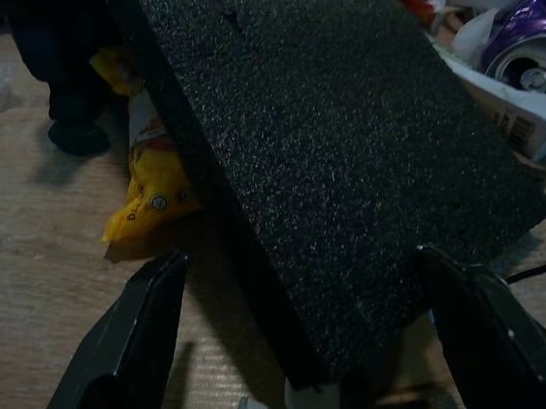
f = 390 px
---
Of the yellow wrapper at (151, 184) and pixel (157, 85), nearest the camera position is pixel (157, 85).
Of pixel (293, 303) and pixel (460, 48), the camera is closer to pixel (293, 303).
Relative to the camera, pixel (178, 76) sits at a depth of 11.5 centimetres.
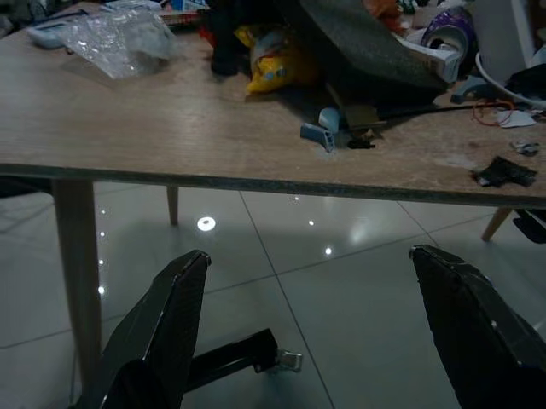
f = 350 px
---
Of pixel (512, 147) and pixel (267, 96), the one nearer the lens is pixel (512, 147).
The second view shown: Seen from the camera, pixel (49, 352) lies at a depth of 88.4 centimetres.
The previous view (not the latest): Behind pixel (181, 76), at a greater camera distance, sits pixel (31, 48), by 4.4 centimetres.
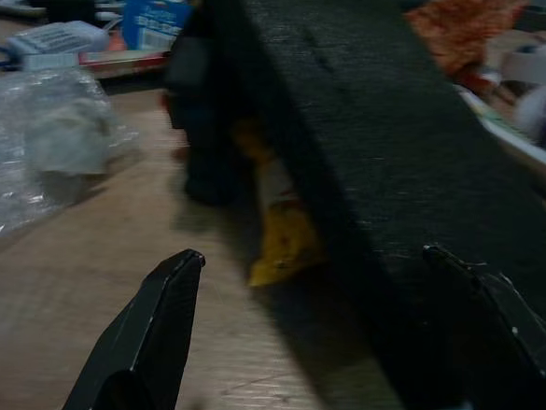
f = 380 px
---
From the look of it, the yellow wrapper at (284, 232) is 17.3 centimetres from the camera.
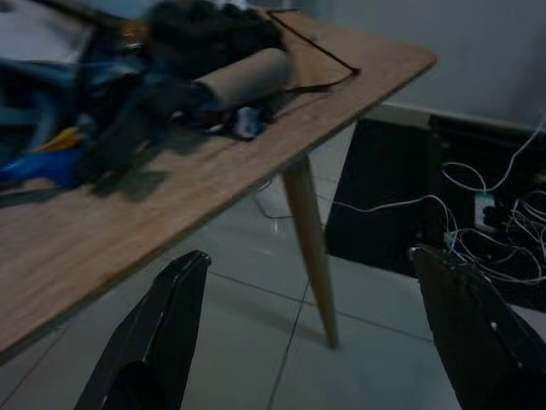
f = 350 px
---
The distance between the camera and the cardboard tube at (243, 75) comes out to 25.1 centimetres.
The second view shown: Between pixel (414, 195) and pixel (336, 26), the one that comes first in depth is pixel (414, 195).
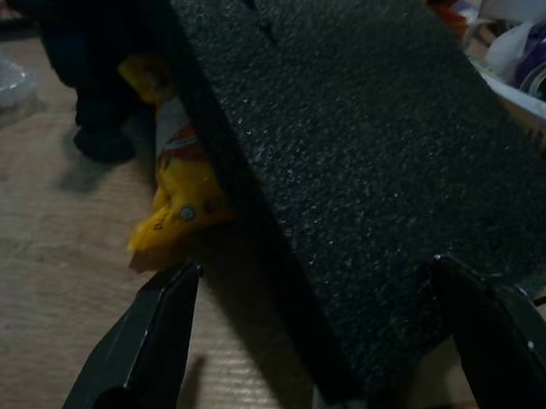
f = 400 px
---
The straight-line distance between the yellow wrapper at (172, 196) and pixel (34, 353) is 6.7 centimetres.
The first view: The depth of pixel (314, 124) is 12.5 centimetres.
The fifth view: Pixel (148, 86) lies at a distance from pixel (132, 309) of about 12.9 centimetres.
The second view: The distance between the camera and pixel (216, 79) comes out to 35.4 centimetres.
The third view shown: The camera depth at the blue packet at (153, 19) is 35.3 centimetres.
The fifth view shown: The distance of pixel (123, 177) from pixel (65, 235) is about 3.8 centimetres.
